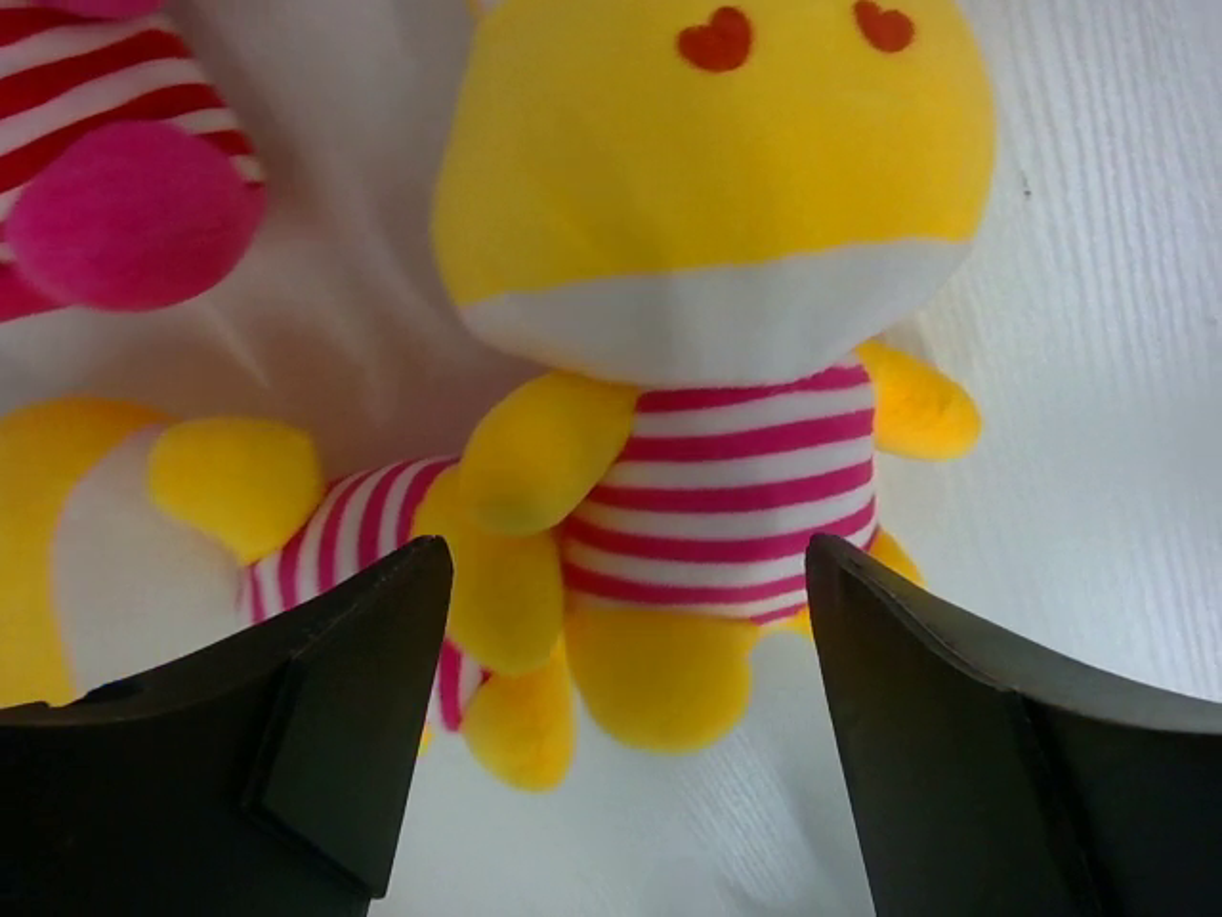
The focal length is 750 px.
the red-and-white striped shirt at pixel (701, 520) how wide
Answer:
6.7 centimeters
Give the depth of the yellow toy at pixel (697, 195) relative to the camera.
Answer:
13.1 centimeters
